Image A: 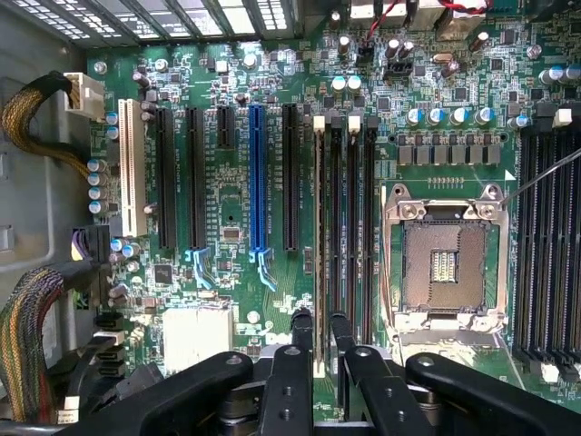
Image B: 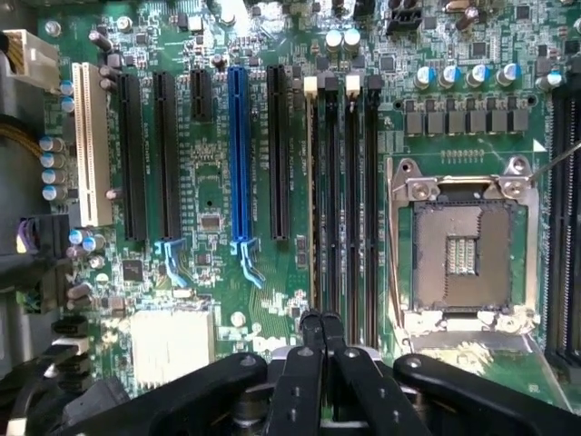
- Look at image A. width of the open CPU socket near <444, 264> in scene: 0.073 m
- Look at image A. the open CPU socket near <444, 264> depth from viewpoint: 0.222 m
